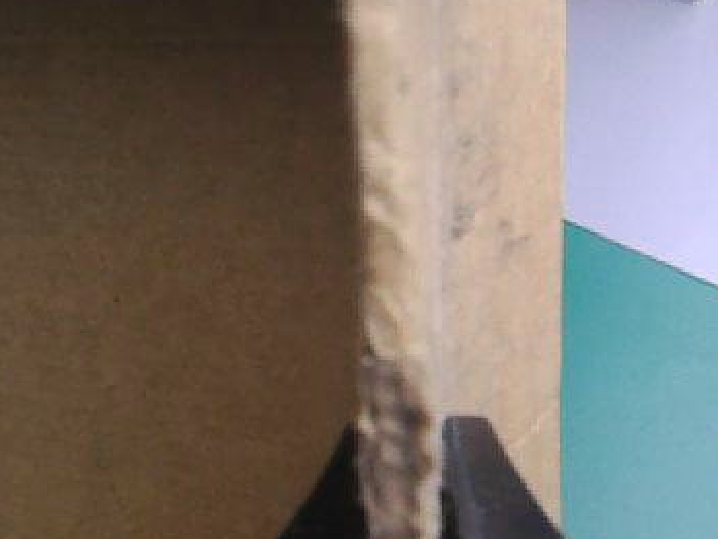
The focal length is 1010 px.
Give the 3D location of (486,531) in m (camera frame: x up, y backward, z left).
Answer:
(-0.023, -0.092, -0.011)

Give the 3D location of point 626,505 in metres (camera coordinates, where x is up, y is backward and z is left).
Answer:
(-0.133, -0.577, -0.151)

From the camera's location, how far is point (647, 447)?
0.598 metres

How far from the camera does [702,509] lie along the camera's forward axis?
57.3 cm

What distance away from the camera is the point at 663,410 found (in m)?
0.611

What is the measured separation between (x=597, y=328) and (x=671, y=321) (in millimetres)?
48

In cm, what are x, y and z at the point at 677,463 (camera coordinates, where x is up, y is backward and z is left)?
(-11.3, -59.0, -18.5)

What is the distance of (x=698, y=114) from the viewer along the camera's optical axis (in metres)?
1.825

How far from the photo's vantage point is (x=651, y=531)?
567mm

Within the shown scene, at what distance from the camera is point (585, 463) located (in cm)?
59.4

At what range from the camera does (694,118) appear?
181.8 cm

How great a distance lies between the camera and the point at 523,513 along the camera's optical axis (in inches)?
3.74

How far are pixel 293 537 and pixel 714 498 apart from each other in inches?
21.16

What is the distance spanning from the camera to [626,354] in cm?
63.5
